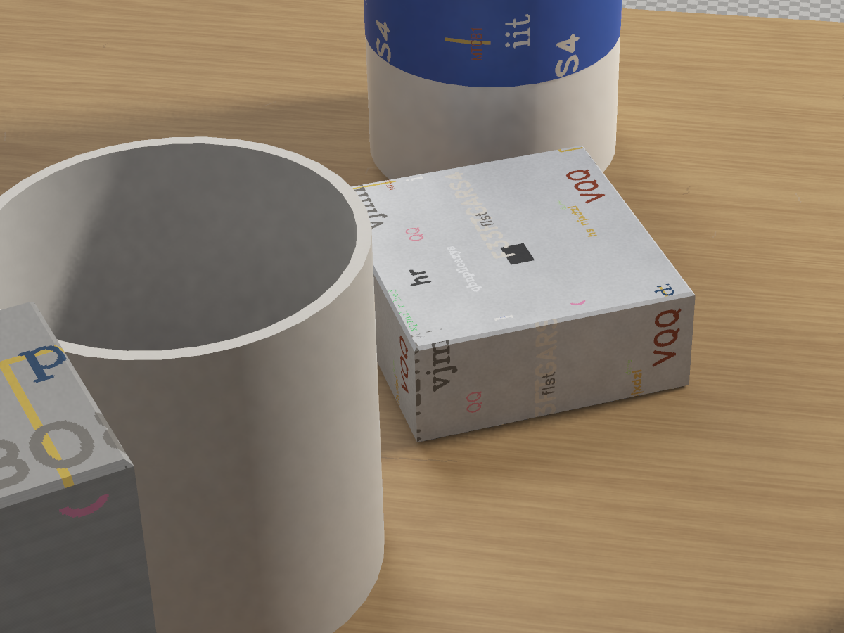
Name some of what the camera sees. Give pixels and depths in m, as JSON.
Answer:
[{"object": "box", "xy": [520, 294], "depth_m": 0.497}]

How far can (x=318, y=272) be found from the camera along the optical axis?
17.87 inches

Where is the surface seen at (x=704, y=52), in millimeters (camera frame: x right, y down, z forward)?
(94, -88, 663)

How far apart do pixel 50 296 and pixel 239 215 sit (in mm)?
47

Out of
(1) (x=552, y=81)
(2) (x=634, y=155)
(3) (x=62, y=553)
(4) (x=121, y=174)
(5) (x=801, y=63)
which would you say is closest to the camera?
(3) (x=62, y=553)

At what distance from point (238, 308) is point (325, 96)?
0.601 ft

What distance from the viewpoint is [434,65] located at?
564 mm

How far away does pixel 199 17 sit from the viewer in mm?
691

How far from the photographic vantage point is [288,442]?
40.5cm

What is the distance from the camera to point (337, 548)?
0.432 m

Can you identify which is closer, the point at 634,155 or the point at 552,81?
the point at 552,81

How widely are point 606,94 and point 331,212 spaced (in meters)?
0.171

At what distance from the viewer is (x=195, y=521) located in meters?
0.406

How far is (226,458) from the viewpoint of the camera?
0.399m

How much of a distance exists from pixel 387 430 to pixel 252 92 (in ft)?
0.600

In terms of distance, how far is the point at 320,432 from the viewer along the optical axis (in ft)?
1.346

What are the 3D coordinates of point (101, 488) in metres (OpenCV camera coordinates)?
(-0.036, 0.019, 0.225)
